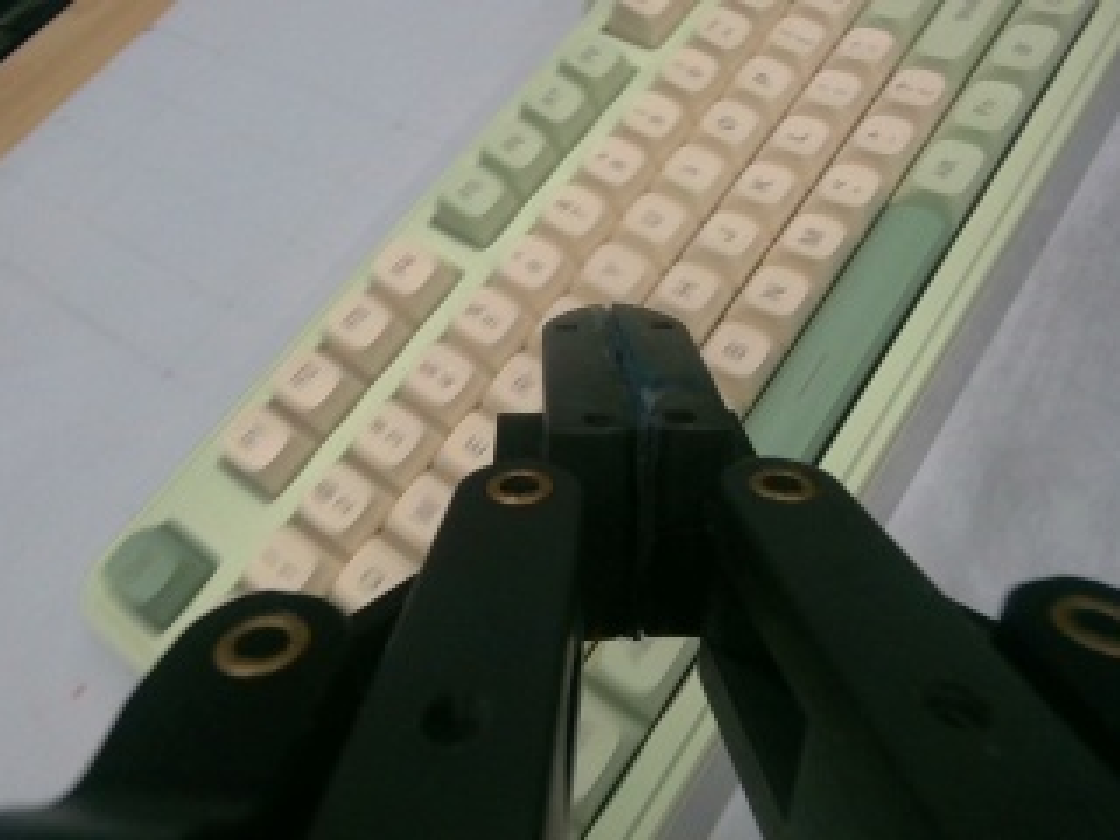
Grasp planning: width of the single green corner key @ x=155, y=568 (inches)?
approximately 0.8 inches

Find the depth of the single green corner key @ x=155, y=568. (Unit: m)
approximately 0.170 meters

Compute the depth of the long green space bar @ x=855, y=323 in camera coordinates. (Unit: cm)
approximately 17.9 centimeters

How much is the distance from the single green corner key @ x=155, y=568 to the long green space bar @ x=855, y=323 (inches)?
approximately 6.8 inches

